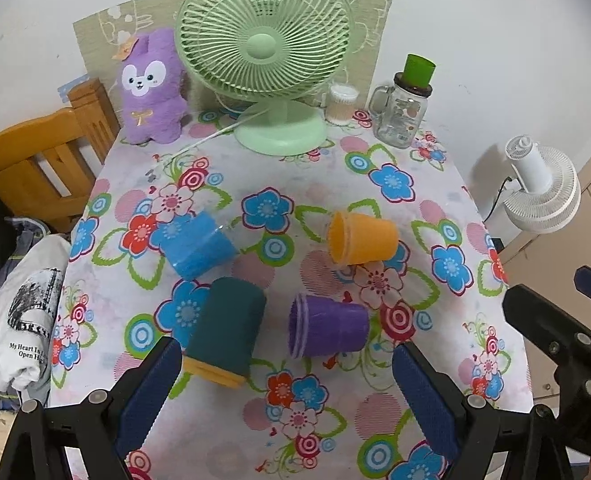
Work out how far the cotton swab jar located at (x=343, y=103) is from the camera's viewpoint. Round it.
~48 cm
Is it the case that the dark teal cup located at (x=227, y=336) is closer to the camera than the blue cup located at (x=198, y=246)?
yes
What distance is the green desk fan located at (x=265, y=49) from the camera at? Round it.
~26 cm
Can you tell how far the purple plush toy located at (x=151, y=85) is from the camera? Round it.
~37 cm
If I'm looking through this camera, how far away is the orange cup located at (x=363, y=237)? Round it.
~31 cm
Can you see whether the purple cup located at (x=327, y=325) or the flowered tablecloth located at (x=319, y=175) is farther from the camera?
the flowered tablecloth
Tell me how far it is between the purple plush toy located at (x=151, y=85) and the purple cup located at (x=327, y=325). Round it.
~46 cm
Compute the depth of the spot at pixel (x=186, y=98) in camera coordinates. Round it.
~49 cm
